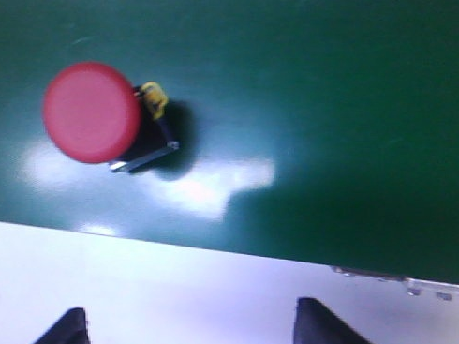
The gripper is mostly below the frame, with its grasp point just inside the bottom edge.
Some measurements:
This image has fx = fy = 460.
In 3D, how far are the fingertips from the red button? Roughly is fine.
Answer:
around 9 cm
